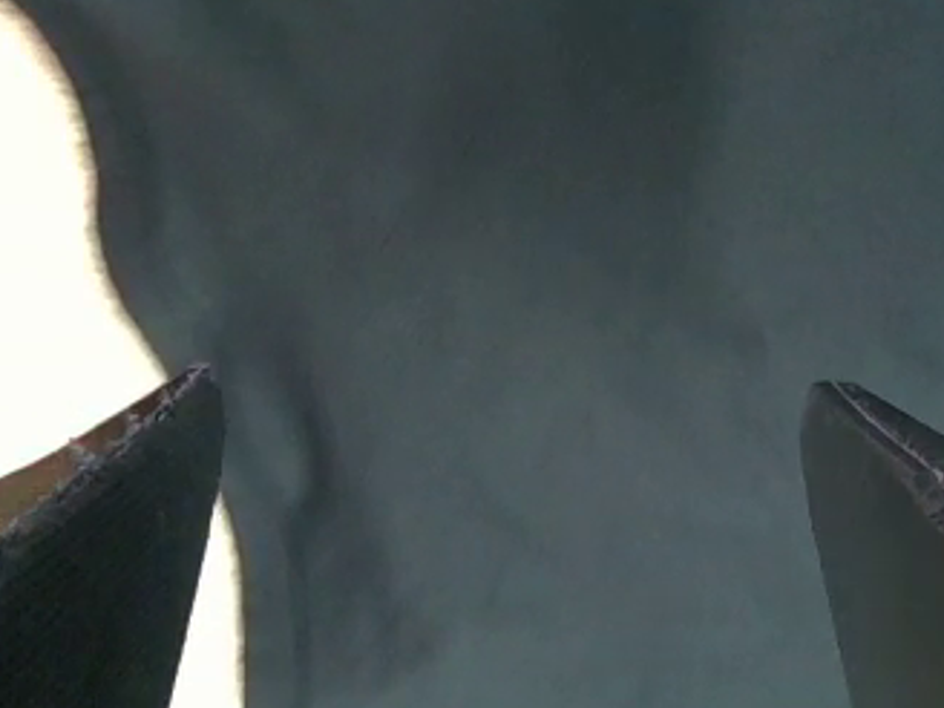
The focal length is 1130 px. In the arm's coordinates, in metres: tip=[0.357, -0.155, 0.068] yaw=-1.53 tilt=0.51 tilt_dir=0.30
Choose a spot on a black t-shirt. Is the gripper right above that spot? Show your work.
Black t-shirt: at (617, 4)
Going straight down, the gripper lands at: (570, 251)
Gap right in the picture: about 0.007 m
Gap up in the picture: about 0.044 m
Picture right, in the arm's axes = (cos(yaw), sin(yaw)) = (cos(-1.53), sin(-1.53)) = (0.041, -0.999)
Picture up, in the arm's axes = (-sin(yaw), cos(yaw)) = (0.999, 0.041)
Move = gap right * picture right + gap up * picture up = 0.007 * (0.041, -0.999) + 0.044 * (0.999, 0.041) = (0.044, -0.005) m
Goal = tip + move = (0.357, -0.155) + (0.044, -0.005) = (0.401, -0.160) m
Distance to move = sqrt(0.044^2 + (-0.005)^2) = 0.044 m
Lined up (within 0.02 m)? 0.044 >= 0.02, so no
